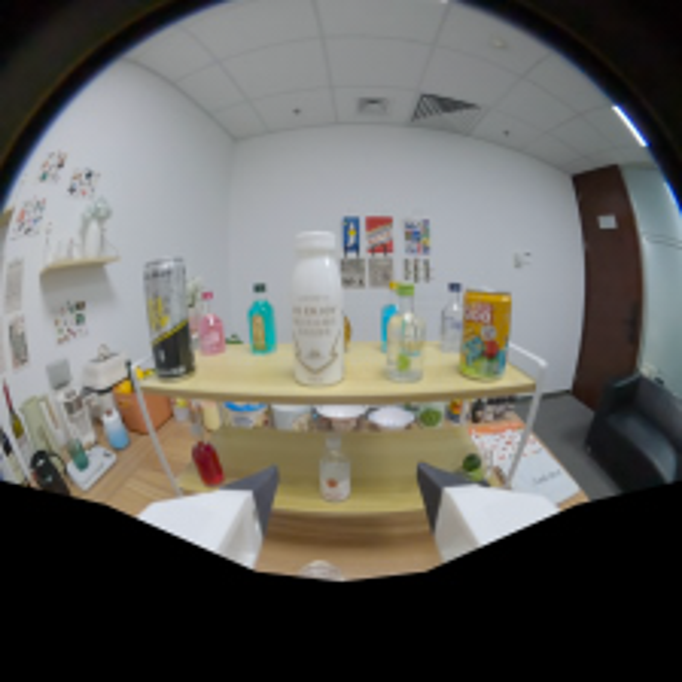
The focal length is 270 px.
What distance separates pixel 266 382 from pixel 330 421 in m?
0.452

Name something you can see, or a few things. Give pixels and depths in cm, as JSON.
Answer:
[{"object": "two-tier shelf", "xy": [366, 385], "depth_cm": 26.2}, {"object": "tall white bottle", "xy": [318, 309], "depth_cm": 24.1}]

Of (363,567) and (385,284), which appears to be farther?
(385,284)

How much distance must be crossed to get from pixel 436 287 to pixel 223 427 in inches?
75.80

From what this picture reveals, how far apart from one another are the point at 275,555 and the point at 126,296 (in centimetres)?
121.1

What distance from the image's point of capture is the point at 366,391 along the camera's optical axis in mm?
247

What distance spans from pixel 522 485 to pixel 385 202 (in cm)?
203.5

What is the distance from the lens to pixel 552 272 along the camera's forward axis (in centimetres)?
189.1

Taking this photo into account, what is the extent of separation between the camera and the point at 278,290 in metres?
2.075

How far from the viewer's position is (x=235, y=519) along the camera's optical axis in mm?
71

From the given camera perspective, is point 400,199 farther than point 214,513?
Yes

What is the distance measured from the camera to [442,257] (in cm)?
194.7

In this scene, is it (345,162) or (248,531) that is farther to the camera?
(345,162)

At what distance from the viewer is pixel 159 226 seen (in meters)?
1.103

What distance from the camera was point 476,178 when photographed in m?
1.755

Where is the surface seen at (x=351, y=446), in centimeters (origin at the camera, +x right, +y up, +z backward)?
(1.8, -17.5, -42.8)

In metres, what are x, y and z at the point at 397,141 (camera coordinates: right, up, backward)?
(0.474, 1.703, -1.724)

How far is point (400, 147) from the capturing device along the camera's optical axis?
173.9 centimetres
